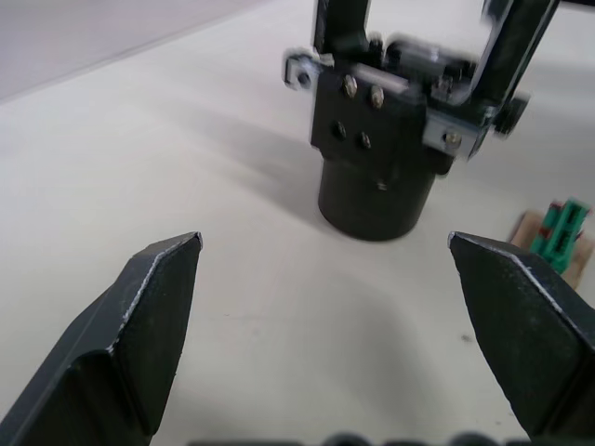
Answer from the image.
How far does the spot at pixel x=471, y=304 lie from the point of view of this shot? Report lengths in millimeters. 88mm.
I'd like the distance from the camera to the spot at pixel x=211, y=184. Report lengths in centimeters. 16.2cm.
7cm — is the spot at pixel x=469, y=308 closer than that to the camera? No.
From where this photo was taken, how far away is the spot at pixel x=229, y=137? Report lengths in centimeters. 18.6cm.
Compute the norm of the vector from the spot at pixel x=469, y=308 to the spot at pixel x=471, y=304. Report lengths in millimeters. 2mm.
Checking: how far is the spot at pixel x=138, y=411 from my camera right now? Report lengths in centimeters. 6.4cm.
